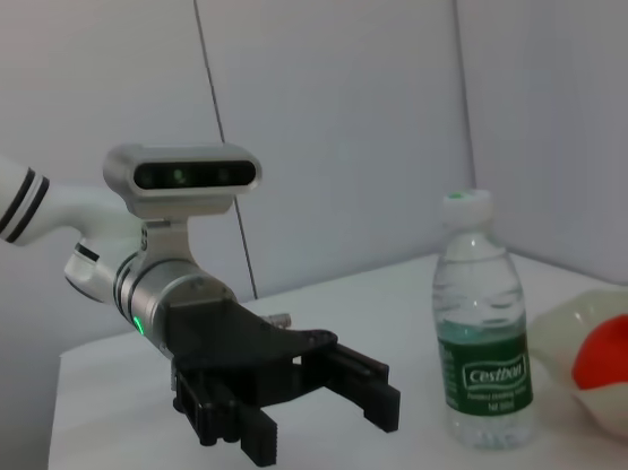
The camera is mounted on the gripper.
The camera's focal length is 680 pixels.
Query: How long is the bottle at x=482, y=334, measured along its longest visible side (metres)? A rough figure will do.
Result: 0.17 m
Query: Determine whether the bottle at x=482, y=334 is narrower than 0.14 m. Return a boolean.
Result: True
